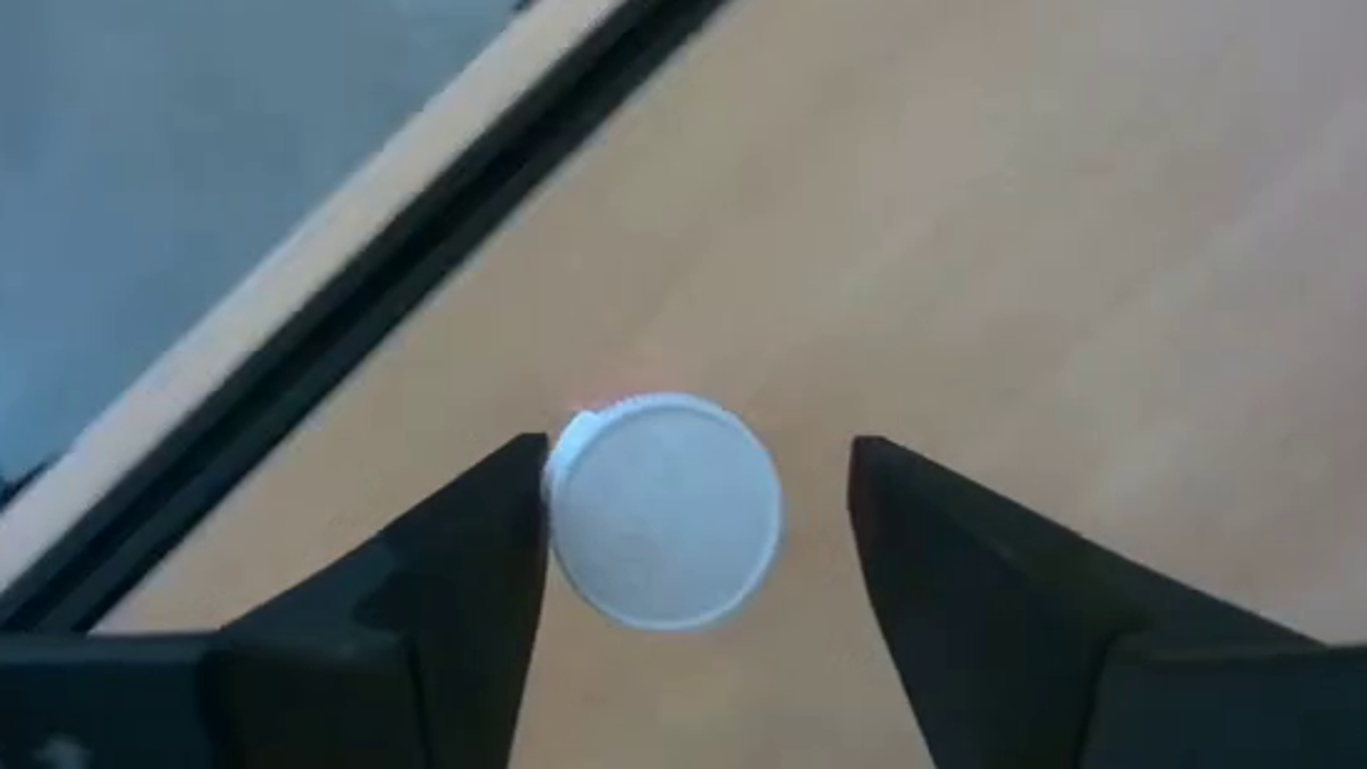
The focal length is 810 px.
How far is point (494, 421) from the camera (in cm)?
15.6
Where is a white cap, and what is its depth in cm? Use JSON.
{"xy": [663, 494], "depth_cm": 9.0}
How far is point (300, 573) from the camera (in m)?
0.160
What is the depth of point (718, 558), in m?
0.090
